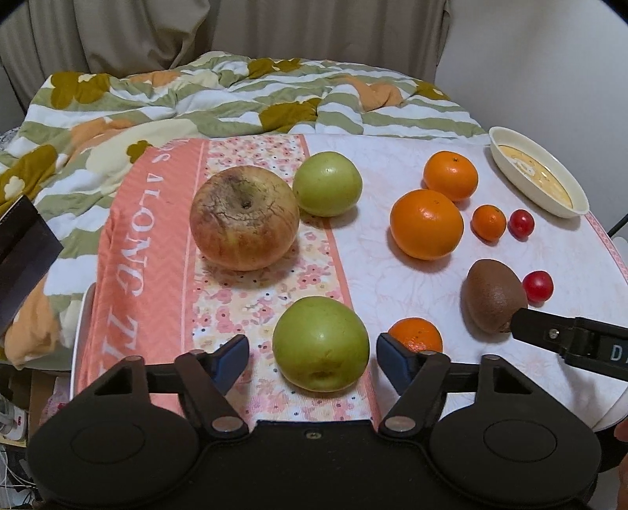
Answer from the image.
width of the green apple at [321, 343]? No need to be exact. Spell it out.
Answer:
fifty millimetres
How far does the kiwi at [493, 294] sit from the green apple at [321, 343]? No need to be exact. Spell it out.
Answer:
one hundred twenty-nine millimetres
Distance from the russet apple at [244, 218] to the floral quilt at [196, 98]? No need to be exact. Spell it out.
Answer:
seven hundred sixty-six millimetres
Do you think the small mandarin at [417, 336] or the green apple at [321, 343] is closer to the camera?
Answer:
the green apple
